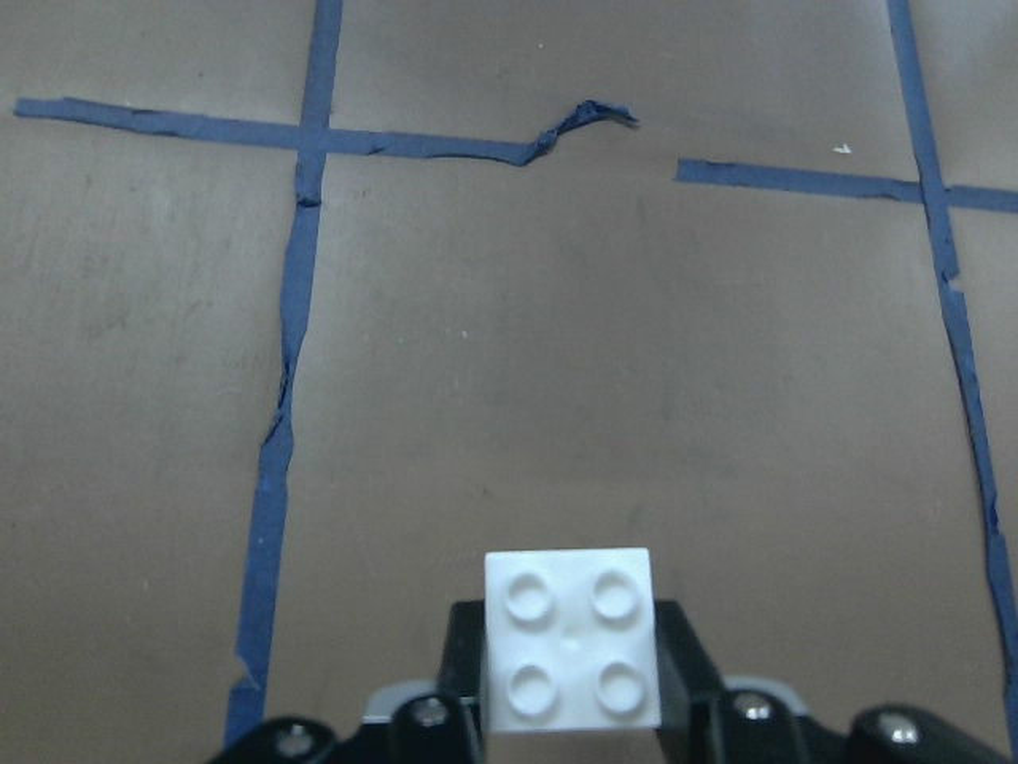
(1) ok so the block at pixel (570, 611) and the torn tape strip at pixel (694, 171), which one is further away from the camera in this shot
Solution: the torn tape strip
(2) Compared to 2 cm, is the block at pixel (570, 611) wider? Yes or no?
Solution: yes
